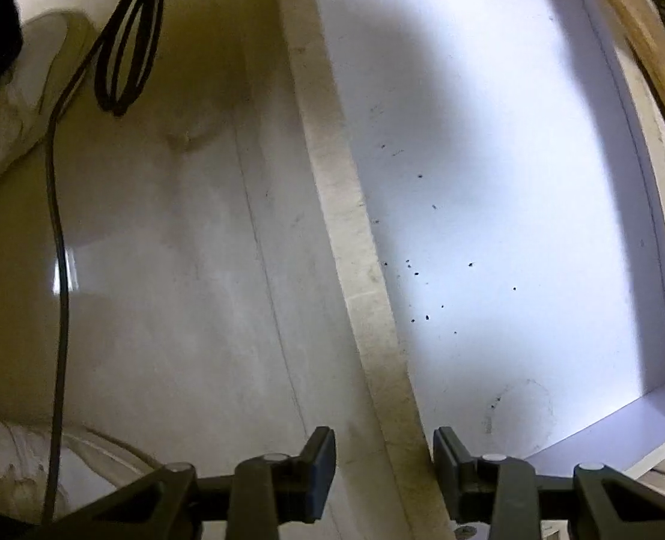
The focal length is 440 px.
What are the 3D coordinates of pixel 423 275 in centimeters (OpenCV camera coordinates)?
(4.8, 0.3, 23.6)

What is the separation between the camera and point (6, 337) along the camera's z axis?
0.260 metres

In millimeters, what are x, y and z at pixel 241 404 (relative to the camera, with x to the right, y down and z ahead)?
(-62, 89, 288)

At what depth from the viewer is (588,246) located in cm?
26.7

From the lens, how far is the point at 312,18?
0.392 feet

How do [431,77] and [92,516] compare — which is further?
[431,77]

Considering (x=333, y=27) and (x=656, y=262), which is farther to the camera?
(x=656, y=262)

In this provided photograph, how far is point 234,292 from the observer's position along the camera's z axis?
0.290m

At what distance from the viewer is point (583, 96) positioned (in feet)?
0.906

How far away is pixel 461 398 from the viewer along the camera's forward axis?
236 millimetres

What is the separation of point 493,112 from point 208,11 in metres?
0.219

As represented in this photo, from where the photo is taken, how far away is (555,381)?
25.4cm

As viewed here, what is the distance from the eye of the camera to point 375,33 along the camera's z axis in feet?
0.785

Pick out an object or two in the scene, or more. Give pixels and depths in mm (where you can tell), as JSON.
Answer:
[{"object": "thin black cable", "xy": [62, 266]}, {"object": "pale floor tiles", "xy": [174, 287], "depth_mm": 284}]

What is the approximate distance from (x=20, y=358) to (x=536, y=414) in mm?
358

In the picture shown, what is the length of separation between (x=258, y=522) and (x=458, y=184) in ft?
0.717

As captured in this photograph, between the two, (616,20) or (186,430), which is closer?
(616,20)

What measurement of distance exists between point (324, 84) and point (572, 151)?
0.225m
